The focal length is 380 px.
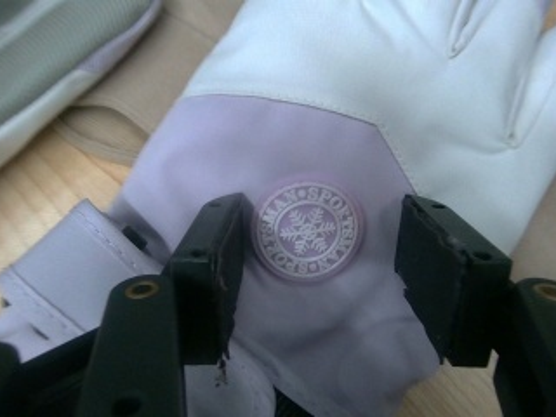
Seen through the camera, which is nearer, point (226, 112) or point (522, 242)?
point (226, 112)

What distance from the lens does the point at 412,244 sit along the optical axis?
0.084 m

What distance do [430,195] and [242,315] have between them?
5.6 cm

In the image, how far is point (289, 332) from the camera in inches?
3.51

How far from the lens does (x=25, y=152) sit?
5.63 inches

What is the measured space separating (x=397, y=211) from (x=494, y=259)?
34 millimetres

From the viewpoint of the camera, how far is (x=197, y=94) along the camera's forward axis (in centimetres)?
9.7

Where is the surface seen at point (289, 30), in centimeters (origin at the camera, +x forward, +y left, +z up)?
(11.0, -0.3, 5.2)

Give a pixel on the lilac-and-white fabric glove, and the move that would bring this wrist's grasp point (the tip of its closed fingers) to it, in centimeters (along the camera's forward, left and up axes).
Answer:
(351, 174), offset (-1.9, -0.8, 1.5)

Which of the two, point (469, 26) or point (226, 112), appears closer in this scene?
point (226, 112)

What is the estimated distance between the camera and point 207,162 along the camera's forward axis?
0.310 feet

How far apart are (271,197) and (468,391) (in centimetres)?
8.6

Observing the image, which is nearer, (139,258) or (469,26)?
(139,258)

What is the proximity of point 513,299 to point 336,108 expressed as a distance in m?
0.065

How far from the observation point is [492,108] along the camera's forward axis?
0.369 ft

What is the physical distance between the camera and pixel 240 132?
0.307ft

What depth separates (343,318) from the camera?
3.57 inches

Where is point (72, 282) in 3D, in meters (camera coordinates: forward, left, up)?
(0.097, 0.053, -0.019)

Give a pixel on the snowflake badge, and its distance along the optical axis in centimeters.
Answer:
(308, 230), 9.2 centimeters
